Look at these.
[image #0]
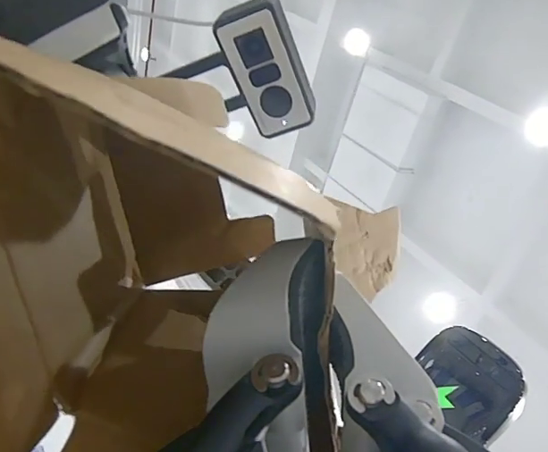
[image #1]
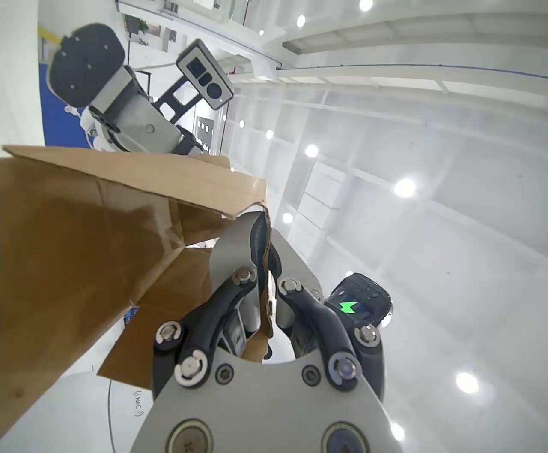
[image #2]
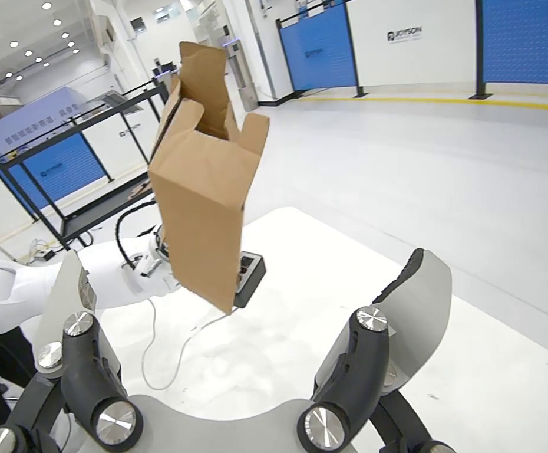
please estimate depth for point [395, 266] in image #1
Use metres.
The camera sees point [395, 266] in image #1 at a depth of 7.07m.
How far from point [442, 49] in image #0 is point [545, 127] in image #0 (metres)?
Measured point to point, point [545, 127] in image #0 and point [442, 49] in image #0 are 2.45m apart.
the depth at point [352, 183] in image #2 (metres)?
Along the camera's viewing axis, point [352, 183] in image #2 is 1.98m out.
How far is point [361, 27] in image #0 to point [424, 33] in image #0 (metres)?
The distance of point [361, 27] in image #0 from point [424, 33] in image #0 is about 1.44m.
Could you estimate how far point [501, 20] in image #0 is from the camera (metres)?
From where the picture was taken, point [501, 20] in image #0 is about 7.20m away.
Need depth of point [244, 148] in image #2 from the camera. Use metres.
Seen from the camera, point [244, 148] in image #2 lies at a depth of 0.18m.
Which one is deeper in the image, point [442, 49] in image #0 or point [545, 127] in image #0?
In terms of distance to the camera, between point [545, 127] in image #0 and point [442, 49] in image #0 the larger belongs to point [442, 49] in image #0.
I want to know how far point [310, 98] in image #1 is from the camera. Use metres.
The range from the camera to point [310, 98] in image #1 is 8.67m.
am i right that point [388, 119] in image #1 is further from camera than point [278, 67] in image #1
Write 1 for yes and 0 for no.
0
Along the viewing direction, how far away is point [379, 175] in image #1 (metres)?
Point [379, 175] in image #1 lies at roughly 7.41m from the camera.
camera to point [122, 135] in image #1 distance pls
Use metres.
Measured from the camera, point [122, 135] in image #1 is 0.20m away.
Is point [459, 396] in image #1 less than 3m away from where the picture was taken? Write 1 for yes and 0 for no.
0
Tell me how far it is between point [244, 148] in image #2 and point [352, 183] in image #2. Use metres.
Point [352, 183] in image #2 lies at a distance from point [244, 148] in image #2 of about 1.88m.
